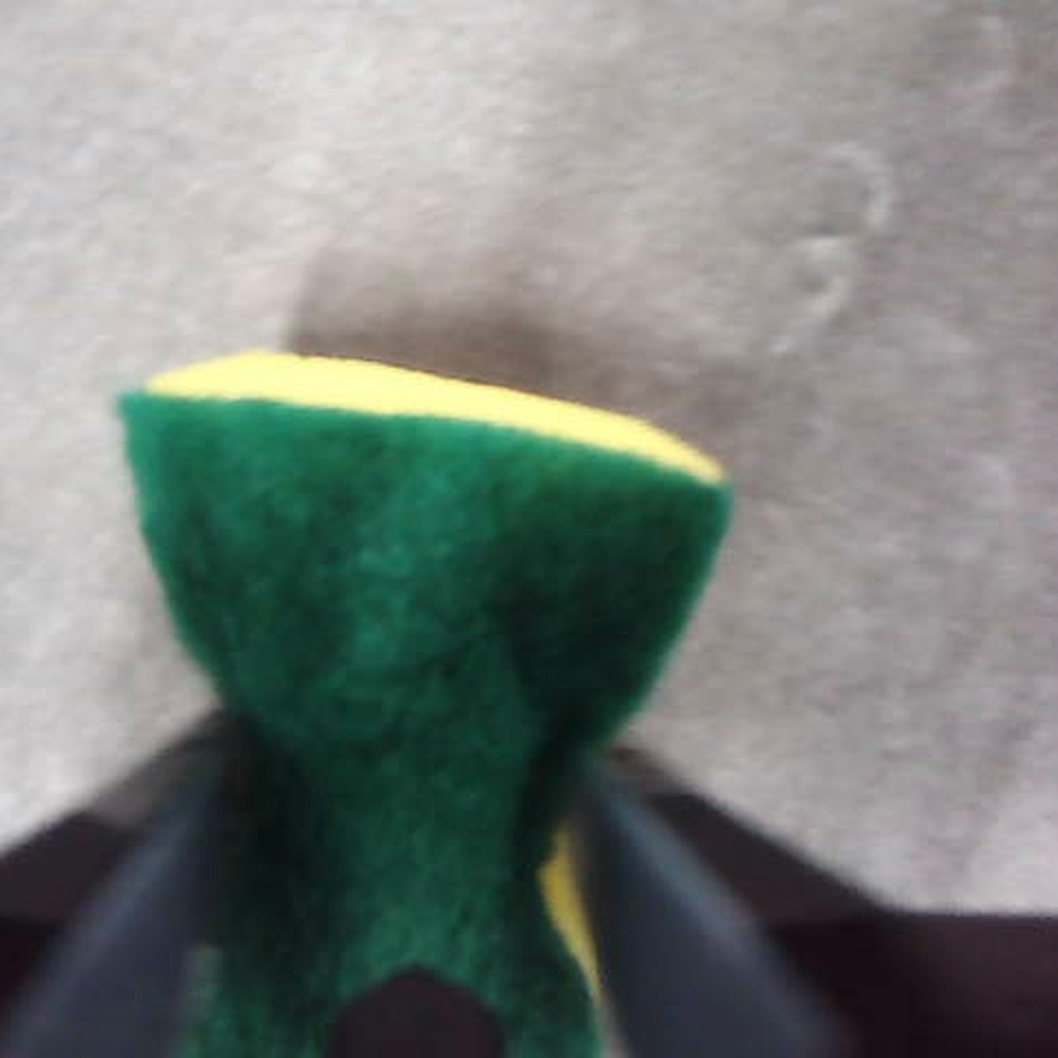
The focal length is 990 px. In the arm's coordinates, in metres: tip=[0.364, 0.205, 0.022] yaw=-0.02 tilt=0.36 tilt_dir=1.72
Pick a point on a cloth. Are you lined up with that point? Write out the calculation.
Cloth: pixel (426, 598)
Going straight down, the gripper lands at: (398, 718)
Gap right in the picture ~ 0.004 m
Gap up in the picture ~ 0.017 m
Picture right, in the arm's axes = (cos(yaw), sin(yaw)) = (cos(-0.02), sin(-0.02)) = (1.000, -0.020)
Picture up, in the arm's axes = (-sin(yaw), cos(yaw)) = (0.020, 1.000)
Move = gap right * picture right + gap up * picture up = 0.004 * (1.000, -0.020) + 0.017 * (0.020, 1.000) = (0.004, 0.017) m
New position = tip + move = (0.364, 0.205) + (0.004, 0.017) = (0.368, 0.222) m
Distance to move = sqrt(0.004**2 + 0.017**2) = 0.017 m
Lined up (within 0.02 m)? 0.017 < 0.02, so yes
